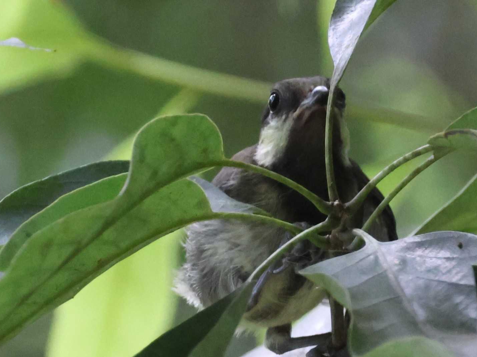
Q1. Is the leaf stem at <234, 86> at less than 0.1 metres from the camera? Return a boolean.
A1. false

Q2. Which of the small bird and the green leaf at <111, 313> is at the greater distance from the camera?
A2. green leaf

Q3. What is the distance between the camera and the spot at <95, 22> in metres? Just the number.
A3. 0.451

Q4. Along the viewing direction, how far away is the spot at <371, 131> in metres? Just the number.
A4. 0.392

Q5. Depth estimate for the spot at <173, 353>, please. (Unit: metres) Just the number.
A5. 0.178

Q6. what is distance of the spot at <173, 198> to the camera
(Unit: metres) Just the number.
A6. 0.189

Q7. Distance, the leaf stem at <234, 86> to the small bird at <257, 242> in metres? Just the number.
A7. 0.092

Q8. Determine the distance from the spot at <173, 353> to the green leaf at <111, 313>. (Unit: metres) Just the number.
A8. 0.137

